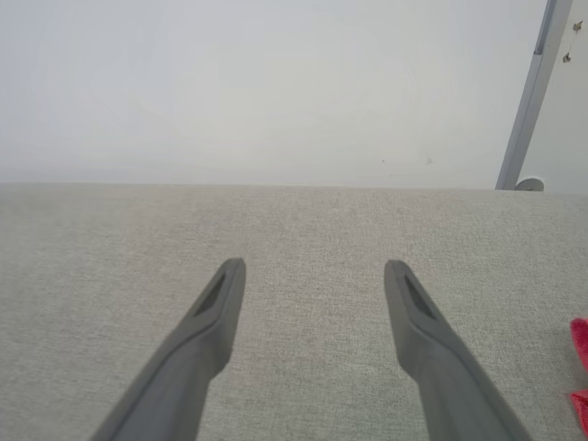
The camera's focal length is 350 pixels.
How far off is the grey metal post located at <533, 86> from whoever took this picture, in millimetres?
about 434 millimeters

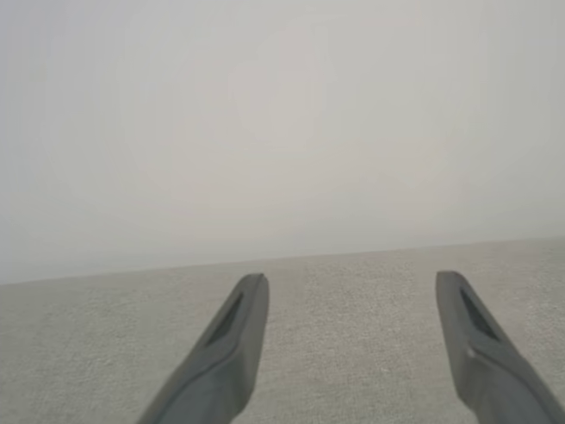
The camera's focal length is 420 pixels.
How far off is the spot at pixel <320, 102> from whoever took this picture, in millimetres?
about 512 millimeters

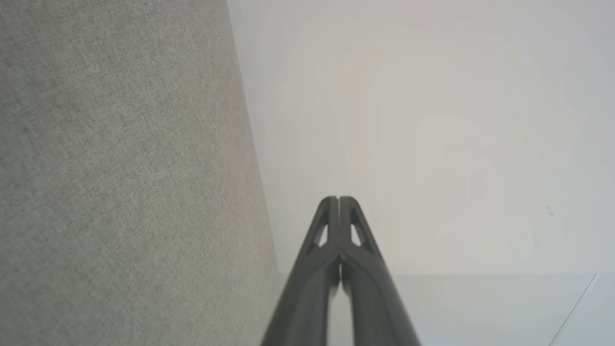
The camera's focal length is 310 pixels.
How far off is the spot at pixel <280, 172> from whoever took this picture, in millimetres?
about 699 millimeters

